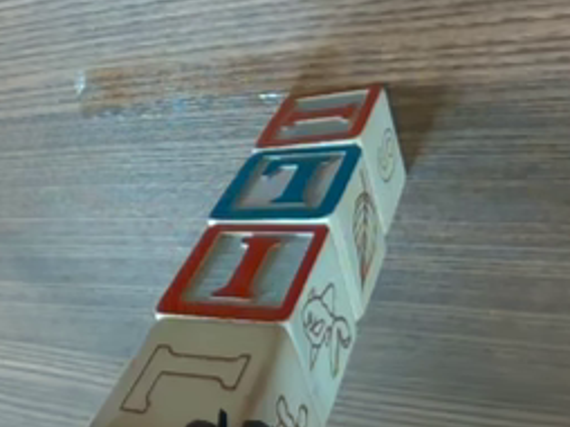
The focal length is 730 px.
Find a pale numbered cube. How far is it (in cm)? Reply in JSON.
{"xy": [342, 117], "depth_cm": 18.7}
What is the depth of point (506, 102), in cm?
18.7
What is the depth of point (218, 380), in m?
0.123
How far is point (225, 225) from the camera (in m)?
0.164
